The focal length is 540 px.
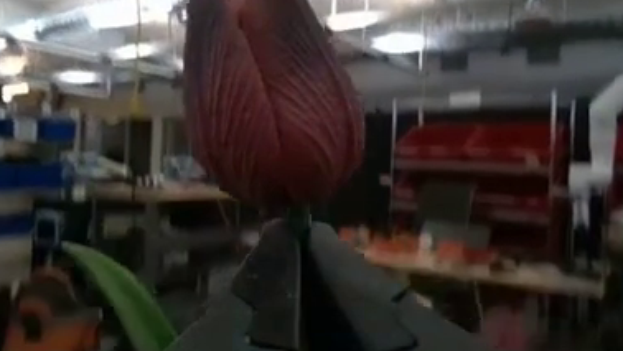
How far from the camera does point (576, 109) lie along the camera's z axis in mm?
3491

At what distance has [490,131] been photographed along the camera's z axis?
3.642 metres

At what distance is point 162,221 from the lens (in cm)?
351.4

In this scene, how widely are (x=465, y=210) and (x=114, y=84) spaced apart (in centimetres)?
393.4

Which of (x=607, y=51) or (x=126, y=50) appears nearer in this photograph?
(x=607, y=51)

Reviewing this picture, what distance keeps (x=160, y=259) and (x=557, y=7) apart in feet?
10.969

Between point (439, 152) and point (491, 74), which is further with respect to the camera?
point (491, 74)

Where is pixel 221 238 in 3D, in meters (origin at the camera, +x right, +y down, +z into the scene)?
(-0.616, 0.424, 3.597)

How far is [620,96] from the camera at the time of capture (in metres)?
2.076

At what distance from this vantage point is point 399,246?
8.980 ft

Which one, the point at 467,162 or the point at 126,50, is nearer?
the point at 467,162

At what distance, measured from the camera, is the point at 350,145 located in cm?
10.1

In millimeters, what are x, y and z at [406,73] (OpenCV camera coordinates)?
(881, -968, 5119)

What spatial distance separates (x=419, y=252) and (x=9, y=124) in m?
4.402

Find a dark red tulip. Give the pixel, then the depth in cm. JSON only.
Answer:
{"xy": [271, 89], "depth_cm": 9.6}

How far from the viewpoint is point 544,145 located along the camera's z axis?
11.366 feet

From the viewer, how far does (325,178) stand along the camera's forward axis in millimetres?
98

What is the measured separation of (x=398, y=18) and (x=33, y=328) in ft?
11.632
